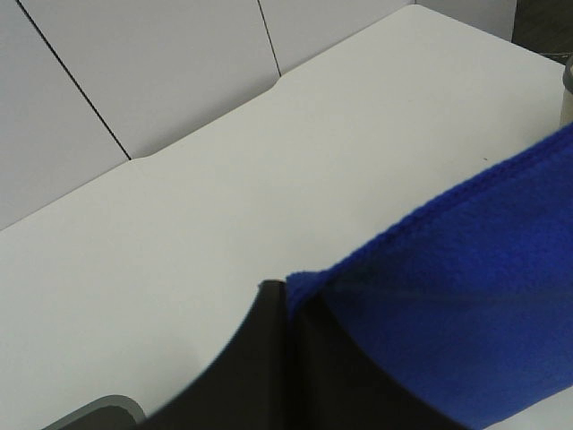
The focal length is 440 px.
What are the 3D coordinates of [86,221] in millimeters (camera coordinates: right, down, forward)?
(-395, 52, 885)

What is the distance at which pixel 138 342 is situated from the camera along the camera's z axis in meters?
0.678

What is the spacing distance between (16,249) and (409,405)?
0.987 metres

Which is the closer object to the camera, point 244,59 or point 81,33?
point 81,33

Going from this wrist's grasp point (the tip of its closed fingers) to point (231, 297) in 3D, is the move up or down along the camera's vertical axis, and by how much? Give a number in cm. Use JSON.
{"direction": "down", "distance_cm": 12.8}

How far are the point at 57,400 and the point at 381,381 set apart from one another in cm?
72.4

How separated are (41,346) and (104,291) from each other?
0.399 ft

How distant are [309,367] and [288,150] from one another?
0.812 meters

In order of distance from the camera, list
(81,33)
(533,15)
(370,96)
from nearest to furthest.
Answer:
(81,33), (370,96), (533,15)

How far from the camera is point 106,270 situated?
787mm

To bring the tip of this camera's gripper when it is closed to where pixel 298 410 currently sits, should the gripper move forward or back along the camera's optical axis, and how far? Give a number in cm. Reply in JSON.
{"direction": "back", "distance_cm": 2.6}

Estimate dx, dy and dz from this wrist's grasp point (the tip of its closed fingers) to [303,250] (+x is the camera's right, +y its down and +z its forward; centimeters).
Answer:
(3.1, 5.7, 59.4)

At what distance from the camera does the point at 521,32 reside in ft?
7.818

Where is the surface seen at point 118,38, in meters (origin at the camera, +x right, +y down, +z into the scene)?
(-0.309, -0.291, 0.829)

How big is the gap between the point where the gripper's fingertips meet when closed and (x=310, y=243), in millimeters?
604

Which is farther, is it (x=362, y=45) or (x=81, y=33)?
(x=362, y=45)

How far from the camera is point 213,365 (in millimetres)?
77

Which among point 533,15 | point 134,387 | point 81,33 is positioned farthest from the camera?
point 533,15

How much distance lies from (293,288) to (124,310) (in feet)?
2.256

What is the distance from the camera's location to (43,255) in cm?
85.2

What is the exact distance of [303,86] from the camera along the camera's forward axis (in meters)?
1.011

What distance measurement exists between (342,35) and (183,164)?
507 millimetres

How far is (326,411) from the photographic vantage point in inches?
2.46

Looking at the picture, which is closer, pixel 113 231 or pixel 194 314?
pixel 194 314

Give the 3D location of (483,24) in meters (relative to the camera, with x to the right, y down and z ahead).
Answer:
(0.550, -0.474, 1.238)

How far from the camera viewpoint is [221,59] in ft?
3.149

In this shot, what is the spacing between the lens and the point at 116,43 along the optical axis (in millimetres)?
831
